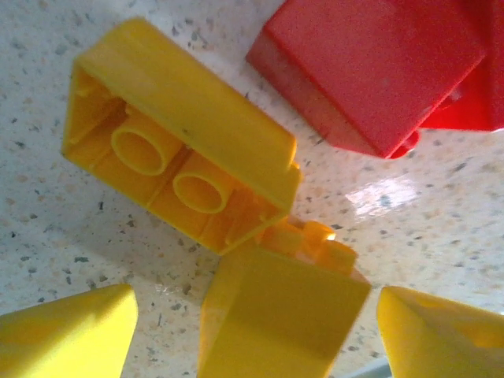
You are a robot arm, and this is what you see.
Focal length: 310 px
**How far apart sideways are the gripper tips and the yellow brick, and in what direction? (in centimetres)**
right: 0.5

